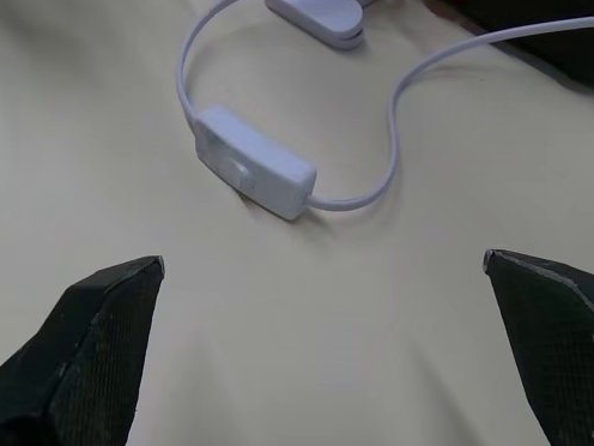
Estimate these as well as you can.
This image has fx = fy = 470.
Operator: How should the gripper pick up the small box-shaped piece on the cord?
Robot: Grip it gently by the sides of its casing, without pulling on the cord at either end.
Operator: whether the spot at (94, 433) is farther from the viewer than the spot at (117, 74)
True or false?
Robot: false
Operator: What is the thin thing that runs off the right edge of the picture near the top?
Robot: An electrical cord
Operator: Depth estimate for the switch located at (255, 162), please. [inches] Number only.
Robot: 7.5
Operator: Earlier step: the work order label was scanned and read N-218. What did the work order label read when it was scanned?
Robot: The work order label read N-218.
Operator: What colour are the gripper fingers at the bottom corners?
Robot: Black
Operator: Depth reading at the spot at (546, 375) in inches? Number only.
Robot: 3.2
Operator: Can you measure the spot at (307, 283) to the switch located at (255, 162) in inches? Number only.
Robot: 2.1
